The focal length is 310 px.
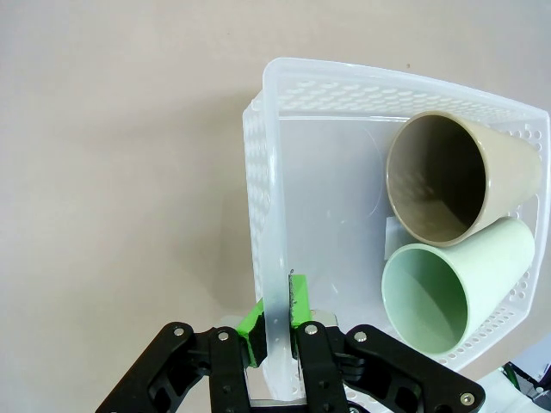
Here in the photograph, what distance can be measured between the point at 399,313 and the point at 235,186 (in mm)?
164

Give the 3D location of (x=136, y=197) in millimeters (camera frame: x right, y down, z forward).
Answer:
(-105, -10, 219)

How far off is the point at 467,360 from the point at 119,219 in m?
0.310

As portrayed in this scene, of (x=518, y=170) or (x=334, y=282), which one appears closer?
(x=518, y=170)

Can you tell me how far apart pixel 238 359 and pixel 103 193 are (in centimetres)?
18.0

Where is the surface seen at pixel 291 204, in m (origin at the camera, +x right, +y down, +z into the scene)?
(0.012, -0.005, 0.233)

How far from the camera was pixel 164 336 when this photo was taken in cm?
10.2

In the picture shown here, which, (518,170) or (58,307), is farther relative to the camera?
(58,307)

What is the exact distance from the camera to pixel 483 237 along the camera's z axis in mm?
197

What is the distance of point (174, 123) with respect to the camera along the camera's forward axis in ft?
0.703

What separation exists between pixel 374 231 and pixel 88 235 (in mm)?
233

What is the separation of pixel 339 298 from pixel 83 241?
220mm

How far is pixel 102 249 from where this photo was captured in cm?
22.1

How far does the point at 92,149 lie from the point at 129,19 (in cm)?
10.5

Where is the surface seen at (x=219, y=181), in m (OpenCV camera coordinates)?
(-0.041, -0.022, 0.229)

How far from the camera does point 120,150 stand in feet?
0.689

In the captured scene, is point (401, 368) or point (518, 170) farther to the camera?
point (518, 170)

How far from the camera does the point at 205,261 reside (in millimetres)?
239

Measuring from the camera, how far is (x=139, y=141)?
0.212 metres

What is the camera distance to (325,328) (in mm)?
111

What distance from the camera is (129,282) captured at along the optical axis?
0.757 ft

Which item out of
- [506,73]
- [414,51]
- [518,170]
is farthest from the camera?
[506,73]

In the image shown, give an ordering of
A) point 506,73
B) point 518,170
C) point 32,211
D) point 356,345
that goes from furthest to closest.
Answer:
point 506,73 → point 32,211 → point 518,170 → point 356,345
